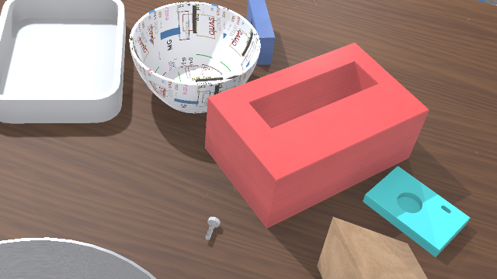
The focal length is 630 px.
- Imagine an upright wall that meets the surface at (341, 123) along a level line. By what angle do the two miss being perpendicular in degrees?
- 0 degrees
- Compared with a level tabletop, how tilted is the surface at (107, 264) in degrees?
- 86 degrees
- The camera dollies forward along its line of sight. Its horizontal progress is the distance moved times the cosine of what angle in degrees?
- 47 degrees
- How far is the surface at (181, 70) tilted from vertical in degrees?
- 89 degrees
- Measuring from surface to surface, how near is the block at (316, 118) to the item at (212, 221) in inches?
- 1.5 inches
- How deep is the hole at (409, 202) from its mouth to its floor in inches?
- 0.3 inches
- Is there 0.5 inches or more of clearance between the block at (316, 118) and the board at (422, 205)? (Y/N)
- N
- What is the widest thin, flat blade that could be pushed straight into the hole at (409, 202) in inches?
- 1.0 inches
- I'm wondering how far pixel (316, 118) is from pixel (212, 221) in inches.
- 5.7 inches
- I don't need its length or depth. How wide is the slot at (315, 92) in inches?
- 1.6 inches
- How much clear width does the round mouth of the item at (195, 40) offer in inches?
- 5.4 inches
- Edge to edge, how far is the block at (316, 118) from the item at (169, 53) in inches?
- 0.6 inches
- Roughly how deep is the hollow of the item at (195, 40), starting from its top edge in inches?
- 2.8 inches
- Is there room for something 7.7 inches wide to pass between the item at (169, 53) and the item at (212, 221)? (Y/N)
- N
